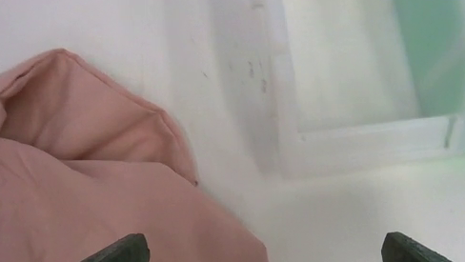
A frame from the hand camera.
After exchanging the two side halves of this picture, would the right half contain the translucent white bin located at column 382, row 45? No
If the translucent white bin located at column 382, row 45 were pushed sideways toward the image's nearest edge, would it go left or right? Right
